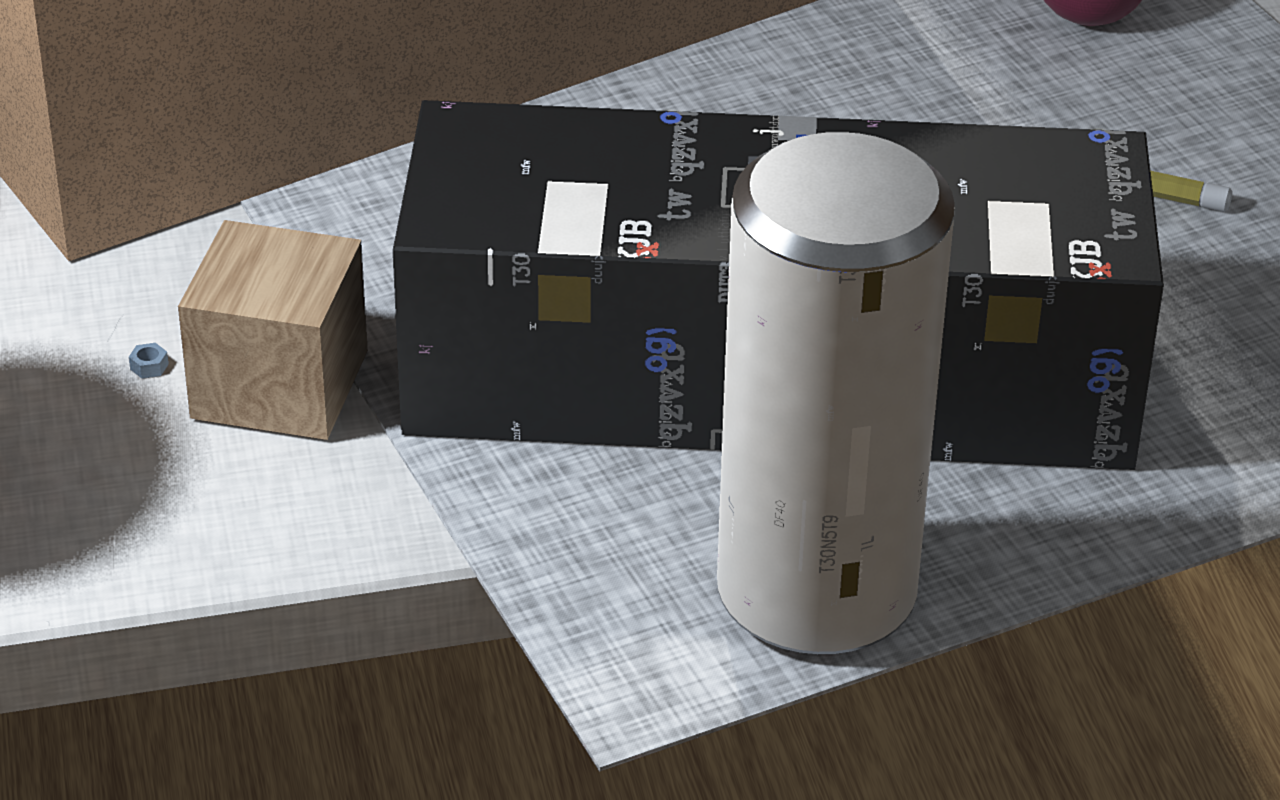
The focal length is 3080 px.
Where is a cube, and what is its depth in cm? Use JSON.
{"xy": [274, 329], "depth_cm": 84.3}
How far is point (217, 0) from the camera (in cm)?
90.1
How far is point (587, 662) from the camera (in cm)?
79.9
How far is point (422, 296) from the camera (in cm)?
83.3
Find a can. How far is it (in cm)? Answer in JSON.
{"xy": [830, 388], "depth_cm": 73.9}
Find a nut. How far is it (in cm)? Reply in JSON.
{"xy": [148, 360], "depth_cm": 89.3}
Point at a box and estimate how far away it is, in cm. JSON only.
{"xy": [627, 278], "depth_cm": 82.5}
